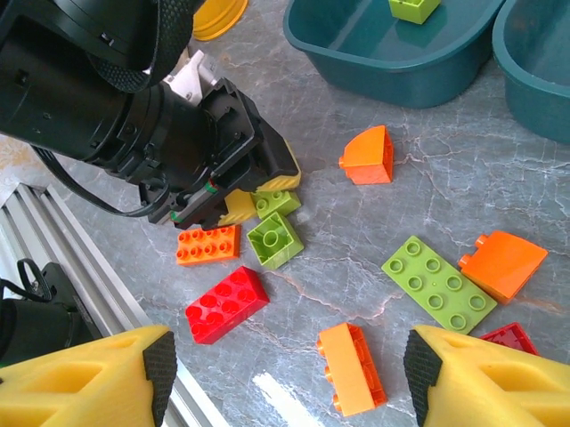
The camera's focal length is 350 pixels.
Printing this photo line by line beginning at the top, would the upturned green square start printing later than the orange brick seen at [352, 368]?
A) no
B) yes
A

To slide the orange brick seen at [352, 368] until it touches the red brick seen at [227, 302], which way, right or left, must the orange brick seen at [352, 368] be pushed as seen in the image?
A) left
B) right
A

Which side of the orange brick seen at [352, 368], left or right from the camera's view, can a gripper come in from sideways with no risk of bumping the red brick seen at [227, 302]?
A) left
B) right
B

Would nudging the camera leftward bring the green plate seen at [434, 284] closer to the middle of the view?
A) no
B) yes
A

